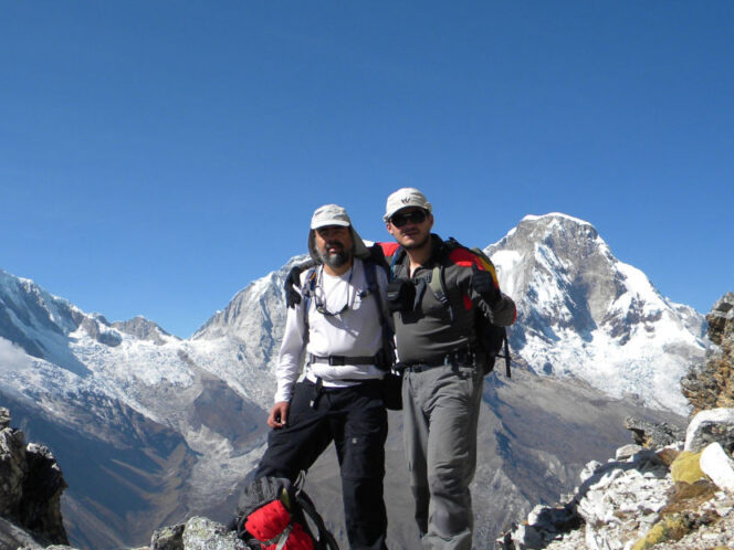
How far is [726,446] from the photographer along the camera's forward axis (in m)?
7.85

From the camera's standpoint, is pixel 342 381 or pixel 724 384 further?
pixel 724 384

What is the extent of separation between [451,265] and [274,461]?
9.54 ft

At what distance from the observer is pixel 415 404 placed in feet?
22.9

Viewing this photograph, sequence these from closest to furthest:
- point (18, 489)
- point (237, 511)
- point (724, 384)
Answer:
point (237, 511)
point (18, 489)
point (724, 384)

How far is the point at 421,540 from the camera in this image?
279 inches

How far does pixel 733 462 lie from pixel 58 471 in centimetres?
1419

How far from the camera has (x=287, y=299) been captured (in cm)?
747

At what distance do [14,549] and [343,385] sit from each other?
5.51 metres

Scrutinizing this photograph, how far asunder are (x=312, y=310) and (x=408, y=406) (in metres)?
1.57

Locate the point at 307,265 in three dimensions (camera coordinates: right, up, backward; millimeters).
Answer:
(-726, 106, -7415)

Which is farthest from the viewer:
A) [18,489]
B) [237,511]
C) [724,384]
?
[724,384]

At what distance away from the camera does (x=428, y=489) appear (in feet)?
23.7

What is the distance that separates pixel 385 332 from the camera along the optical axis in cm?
723

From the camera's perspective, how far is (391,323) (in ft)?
23.7

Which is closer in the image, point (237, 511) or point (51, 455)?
point (237, 511)

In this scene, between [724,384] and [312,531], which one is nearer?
[312,531]

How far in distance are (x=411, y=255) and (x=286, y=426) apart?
8.01 ft

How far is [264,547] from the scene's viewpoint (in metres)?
5.94

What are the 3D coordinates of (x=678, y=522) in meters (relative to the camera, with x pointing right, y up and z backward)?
(3.14, -2.52, -6.41)

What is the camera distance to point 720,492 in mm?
6939

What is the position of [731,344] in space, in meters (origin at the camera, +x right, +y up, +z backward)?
(9.59, -1.85, -16.89)

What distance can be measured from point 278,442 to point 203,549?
55.4 inches
